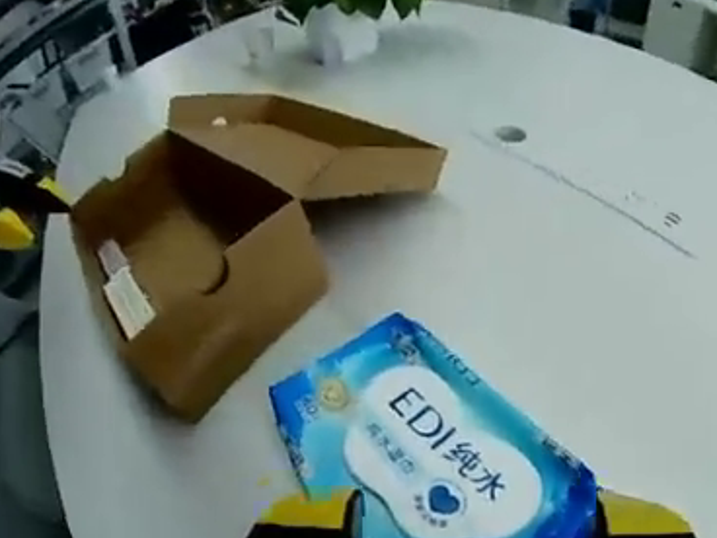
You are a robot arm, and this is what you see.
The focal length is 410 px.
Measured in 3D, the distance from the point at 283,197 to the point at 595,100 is 19 inches.
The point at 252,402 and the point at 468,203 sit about 10 inches from each other.
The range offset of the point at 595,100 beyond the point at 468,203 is 5 inches.
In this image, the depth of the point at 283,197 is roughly 11 inches.
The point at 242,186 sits 13 inches from the camera.
